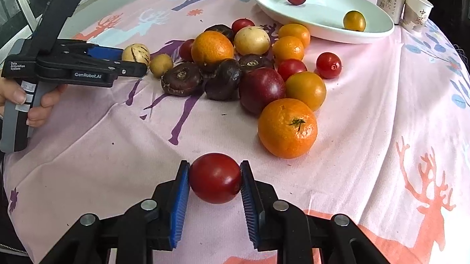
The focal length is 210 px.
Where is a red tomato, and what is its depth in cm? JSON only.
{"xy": [215, 178], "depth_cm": 10.6}
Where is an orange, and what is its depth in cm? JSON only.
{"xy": [288, 128], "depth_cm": 13.1}
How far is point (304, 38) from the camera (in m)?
0.22
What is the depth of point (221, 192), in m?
0.11
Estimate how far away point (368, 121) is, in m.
0.16
